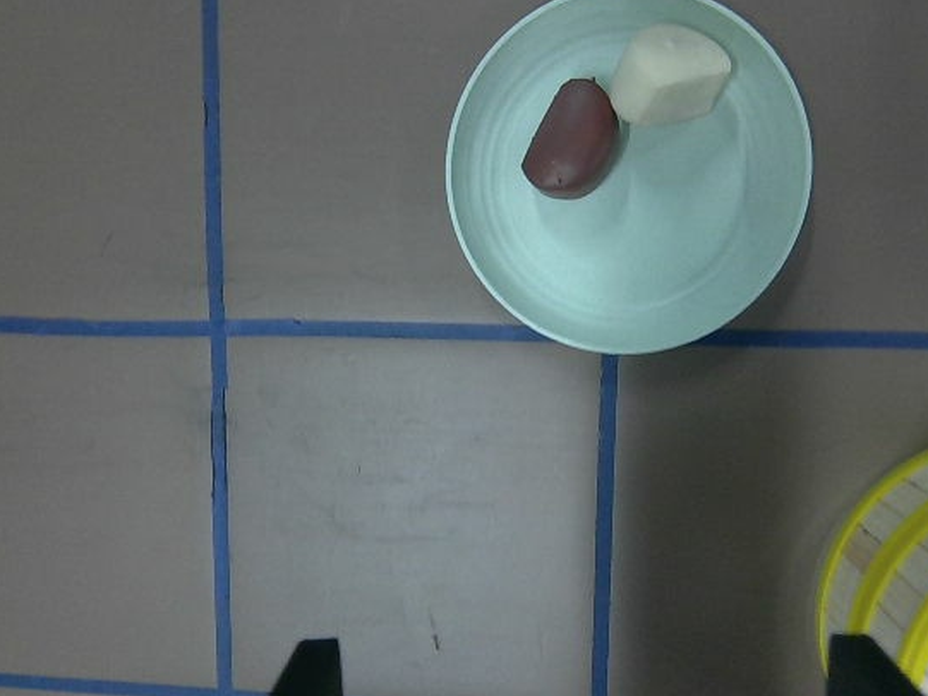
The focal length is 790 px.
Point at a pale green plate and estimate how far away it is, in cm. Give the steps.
Position in the image: (640, 264)
Endpoints: (446, 168), (810, 168)
Size in pixels = 810 - 446 = 364 px
Real size ≈ 19.9 cm
Distance from the camera = focal length × real size / size in pixels = 790 × 19.9 / 364 = 43.2 cm
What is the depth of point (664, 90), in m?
0.403
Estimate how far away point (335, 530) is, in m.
0.498
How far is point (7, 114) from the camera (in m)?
0.488
